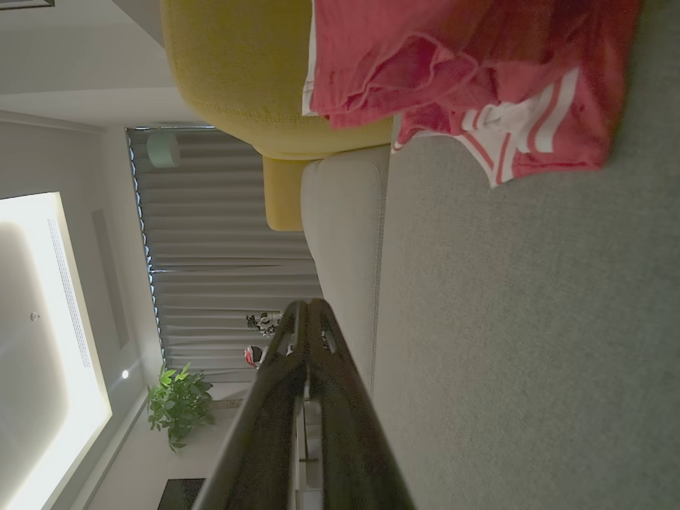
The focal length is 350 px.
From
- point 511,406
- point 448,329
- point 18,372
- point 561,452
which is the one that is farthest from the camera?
point 18,372

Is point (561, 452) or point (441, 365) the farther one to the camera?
point (441, 365)

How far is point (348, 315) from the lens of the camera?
0.792m

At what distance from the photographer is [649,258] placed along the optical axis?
0.402 feet

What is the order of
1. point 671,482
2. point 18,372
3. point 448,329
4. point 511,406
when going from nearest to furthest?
point 671,482 → point 511,406 → point 448,329 → point 18,372

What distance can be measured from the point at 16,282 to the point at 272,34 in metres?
2.915

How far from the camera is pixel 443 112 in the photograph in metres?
0.222

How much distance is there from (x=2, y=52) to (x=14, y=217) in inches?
48.91

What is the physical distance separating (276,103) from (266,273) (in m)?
3.616

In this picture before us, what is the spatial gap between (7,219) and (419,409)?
121.08 inches

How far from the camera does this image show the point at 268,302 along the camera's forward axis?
13.425 feet

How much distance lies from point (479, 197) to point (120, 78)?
1994 mm

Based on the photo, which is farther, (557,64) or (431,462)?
(431,462)

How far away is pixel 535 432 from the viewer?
0.552ft

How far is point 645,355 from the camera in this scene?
0.403ft

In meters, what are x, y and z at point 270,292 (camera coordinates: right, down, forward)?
(-0.821, 0.441, 4.065)

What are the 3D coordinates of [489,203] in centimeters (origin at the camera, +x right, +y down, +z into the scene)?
(8.2, -2.8, 20.4)

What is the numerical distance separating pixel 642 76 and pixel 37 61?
7.496ft

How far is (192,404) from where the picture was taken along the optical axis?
11.149 ft

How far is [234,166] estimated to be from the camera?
145.34 inches

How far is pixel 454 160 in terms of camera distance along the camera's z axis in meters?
0.241

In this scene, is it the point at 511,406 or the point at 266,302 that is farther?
the point at 266,302

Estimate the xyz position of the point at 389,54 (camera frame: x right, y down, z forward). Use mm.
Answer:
(16, -64, 119)
